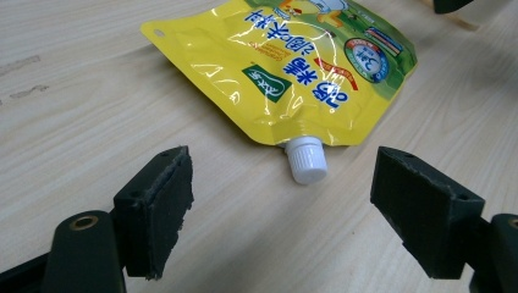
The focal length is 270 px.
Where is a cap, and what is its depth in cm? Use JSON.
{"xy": [306, 160], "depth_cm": 14.6}
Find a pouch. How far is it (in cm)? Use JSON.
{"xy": [293, 67], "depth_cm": 18.6}
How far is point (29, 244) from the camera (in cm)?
11.8
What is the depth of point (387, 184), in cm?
8.9
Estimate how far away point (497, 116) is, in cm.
23.3
